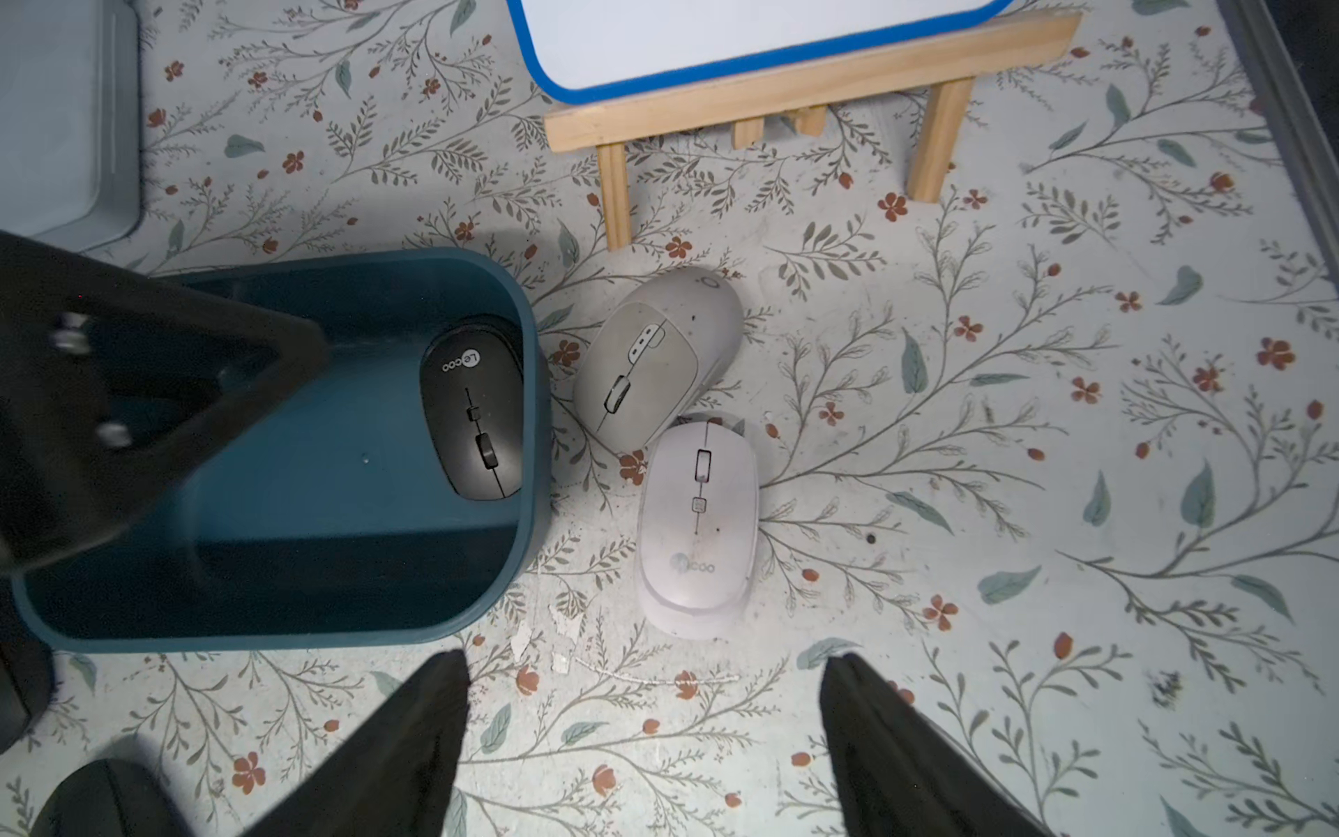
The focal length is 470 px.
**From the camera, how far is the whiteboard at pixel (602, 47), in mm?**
199

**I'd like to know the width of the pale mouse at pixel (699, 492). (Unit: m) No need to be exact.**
0.06

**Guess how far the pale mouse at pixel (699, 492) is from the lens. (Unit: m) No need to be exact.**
0.23

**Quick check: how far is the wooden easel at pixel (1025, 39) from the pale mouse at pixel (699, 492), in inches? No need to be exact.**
9

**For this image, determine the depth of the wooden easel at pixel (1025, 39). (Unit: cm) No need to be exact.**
19

